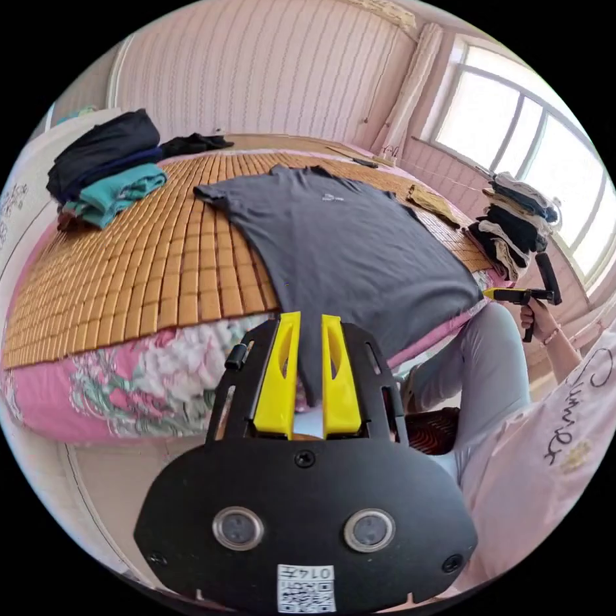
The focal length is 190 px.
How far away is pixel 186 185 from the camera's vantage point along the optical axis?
350mm

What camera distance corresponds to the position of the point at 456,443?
0.918 ft

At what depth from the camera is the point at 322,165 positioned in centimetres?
62.4

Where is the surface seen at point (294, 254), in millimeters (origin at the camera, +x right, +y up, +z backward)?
(-18, 73, -248)

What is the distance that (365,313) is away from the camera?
217 mm

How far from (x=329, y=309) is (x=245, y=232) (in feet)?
0.569

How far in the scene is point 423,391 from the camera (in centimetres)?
54.2

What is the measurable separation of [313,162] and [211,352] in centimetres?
82.5

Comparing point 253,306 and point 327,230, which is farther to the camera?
point 327,230

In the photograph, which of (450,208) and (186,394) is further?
(450,208)

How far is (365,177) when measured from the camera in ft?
2.123

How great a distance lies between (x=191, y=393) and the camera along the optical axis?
0.139m

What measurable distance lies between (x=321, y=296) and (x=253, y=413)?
16.7 cm

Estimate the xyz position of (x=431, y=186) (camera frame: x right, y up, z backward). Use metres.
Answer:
(1.211, 1.218, -1.356)

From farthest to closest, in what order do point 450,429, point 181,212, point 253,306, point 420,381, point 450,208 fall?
point 450,208
point 420,381
point 450,429
point 181,212
point 253,306

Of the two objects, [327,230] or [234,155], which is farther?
[234,155]

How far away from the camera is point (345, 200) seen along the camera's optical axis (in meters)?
0.414

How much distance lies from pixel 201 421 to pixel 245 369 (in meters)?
0.128

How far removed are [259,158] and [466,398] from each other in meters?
1.027

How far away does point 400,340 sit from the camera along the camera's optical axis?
22.1cm

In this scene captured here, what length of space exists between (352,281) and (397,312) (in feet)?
0.241

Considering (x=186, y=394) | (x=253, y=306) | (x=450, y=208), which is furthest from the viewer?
(x=450, y=208)

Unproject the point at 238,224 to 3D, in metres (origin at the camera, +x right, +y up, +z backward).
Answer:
(-0.111, 0.133, -0.268)
